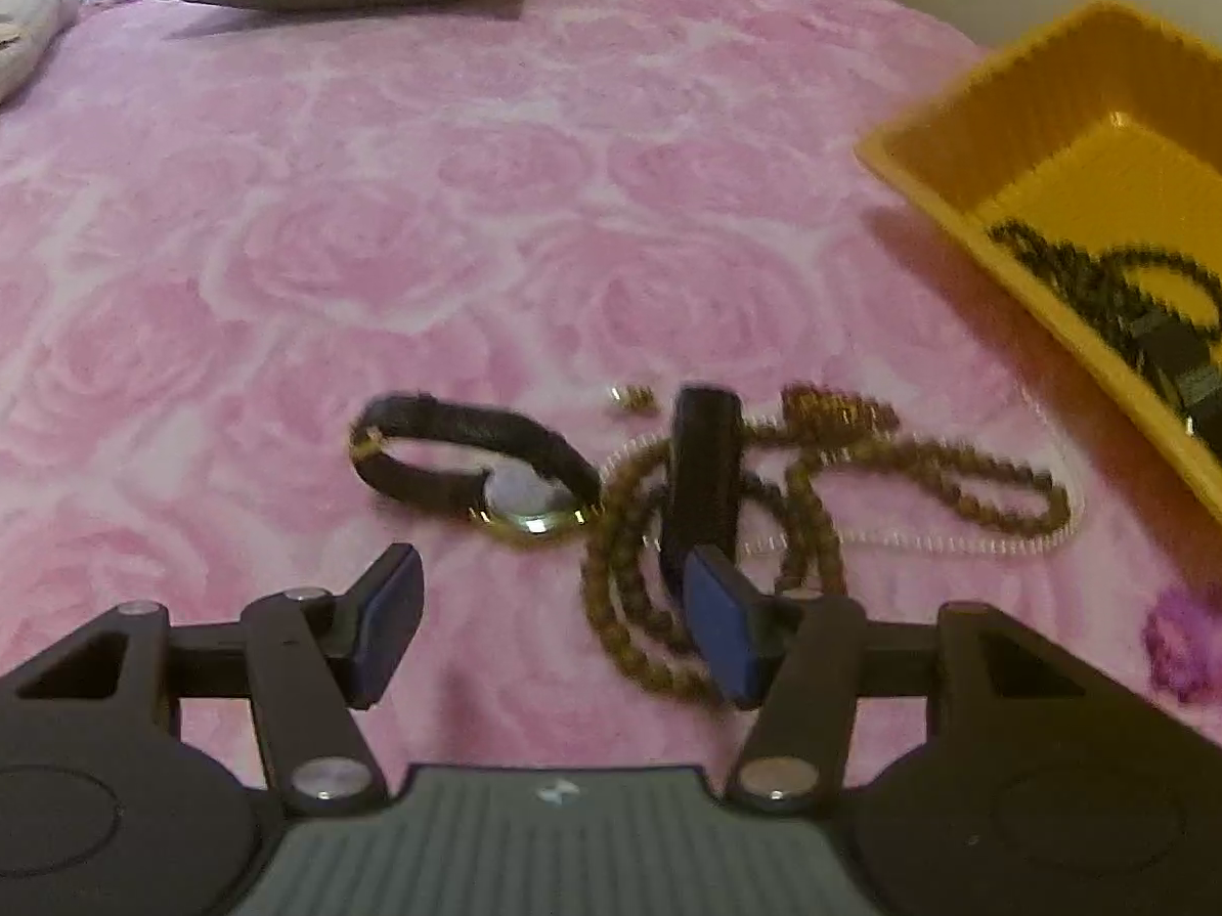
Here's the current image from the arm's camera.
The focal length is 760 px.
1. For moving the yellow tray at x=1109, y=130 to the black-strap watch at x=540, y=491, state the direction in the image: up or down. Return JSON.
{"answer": "down"}
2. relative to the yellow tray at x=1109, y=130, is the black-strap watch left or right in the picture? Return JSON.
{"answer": "left"}
